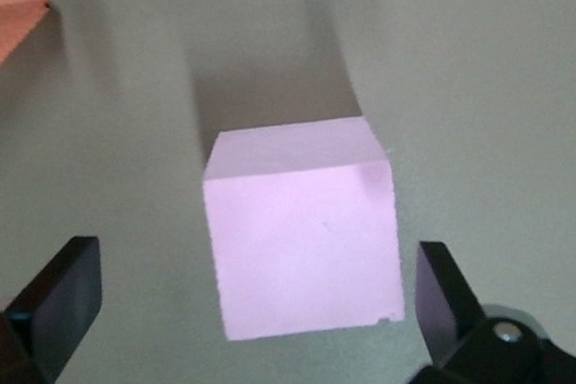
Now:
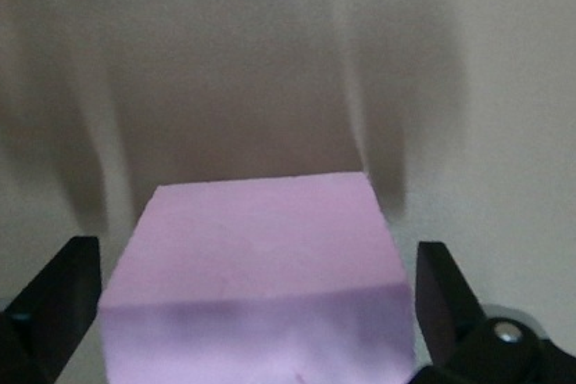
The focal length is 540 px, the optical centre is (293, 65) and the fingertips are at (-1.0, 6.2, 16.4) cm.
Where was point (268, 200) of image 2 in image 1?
[299, 133]
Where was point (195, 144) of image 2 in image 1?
[245, 102]
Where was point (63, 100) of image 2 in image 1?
[153, 74]
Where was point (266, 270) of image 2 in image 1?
[302, 161]
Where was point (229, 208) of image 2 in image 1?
[272, 139]
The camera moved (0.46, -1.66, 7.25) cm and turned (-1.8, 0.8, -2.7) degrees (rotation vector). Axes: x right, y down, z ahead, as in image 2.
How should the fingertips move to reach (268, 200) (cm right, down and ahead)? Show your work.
In image 1: (299, 133)
Lens distortion: small
With the camera's turn undone = (299, 133) rotated by (1.8, -0.8, 2.7) degrees = (289, 116)
Disparity in y = 116 - 200 = -84 px
Pixels from centre = 116 - 65 = 51 px
Depth = (focal length * move down - pixels from centre * move ahead) / disparity = (540 * (-1.66) - 51 * 7.25) / (-84) = (-896.4 - 369.75) / (-84) = -1266.15 / (-84) = 15.1 cm
Right of the camera = (x - centre x) * depth / focal length = (268 - 293) * 15.1 / 540 = -0.7 cm
Down from the camera = (y - centre y) * depth / focal length = (200 - 65) * 15.1 / 540 = 3.8 cm
Offset = (right, down, depth) - fingertips = (-0.7, 3.8, 15.1) - (-1.0, 6.2, 16.4) = (0.3, -2.4, -1.3) cm
Between the fingers? no
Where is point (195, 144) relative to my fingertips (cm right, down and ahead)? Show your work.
In image 1: (245, 102)
Lens distortion: small
With the camera's turn undone = (245, 102) rotated by (1.8, -0.8, 2.7) degrees = (236, 83)
Disparity in y = 83 - 144 = -61 px
Pixels from centre = 83 - 65 = 18 px
Depth = (focal length * move down - pixels from centre * move ahead) / disparity = (540 * (-1.66) - 18 * 7.25) / (-61) = (-896.4 - 130.5) / (-61) = -1026.9 / (-61) = 16.8 cm
Right of the camera = (x - centre x) * depth / focal length = (195 - 293) * 16.8 / 540 = -3.0 cm
Down from the camera = (y - centre y) * depth / focal length = (144 - 65) * 16.8 / 540 = 2.5 cm
Offset = (right, down, depth) - fingertips = (-3.0, 2.5, 16.8) - (-1.0, 6.2, 16.4) = (-2.0, -3.7, 0.4) cm
Between the fingers? no
